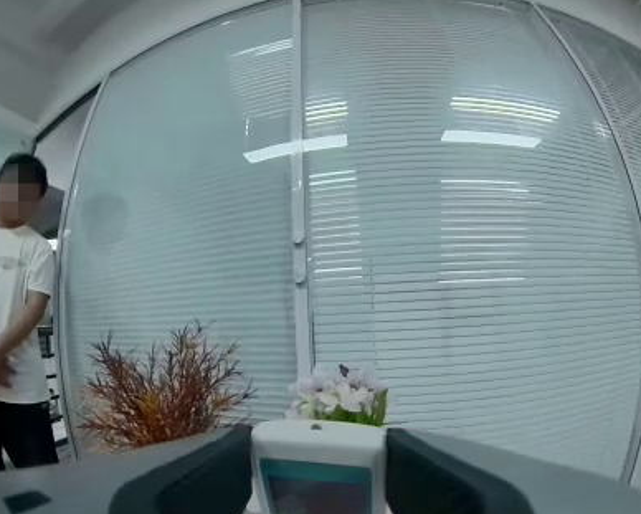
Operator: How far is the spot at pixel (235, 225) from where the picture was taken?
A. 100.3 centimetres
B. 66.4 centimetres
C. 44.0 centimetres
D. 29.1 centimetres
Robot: B
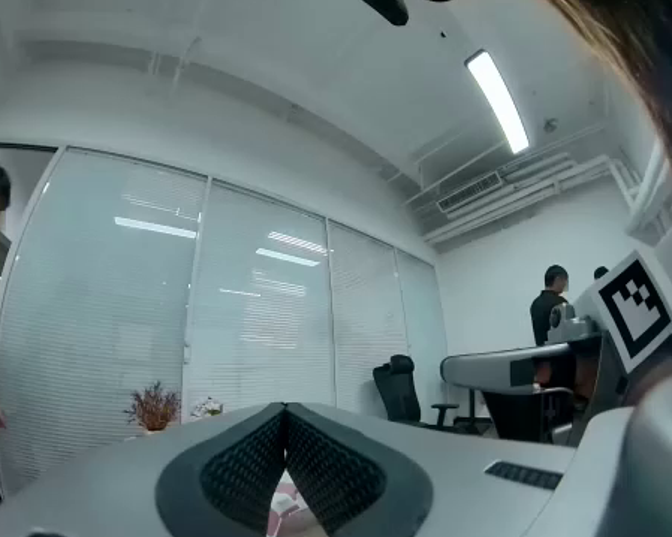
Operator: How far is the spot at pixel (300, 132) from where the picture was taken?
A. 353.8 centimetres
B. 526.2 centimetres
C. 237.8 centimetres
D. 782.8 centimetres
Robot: C
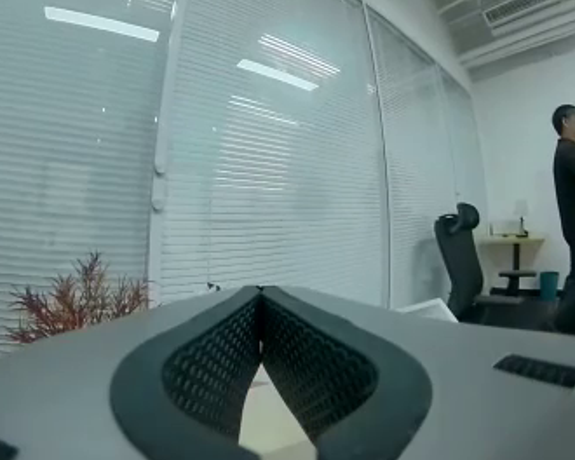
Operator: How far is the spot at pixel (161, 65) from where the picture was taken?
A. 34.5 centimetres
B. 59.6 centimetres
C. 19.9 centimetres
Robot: B
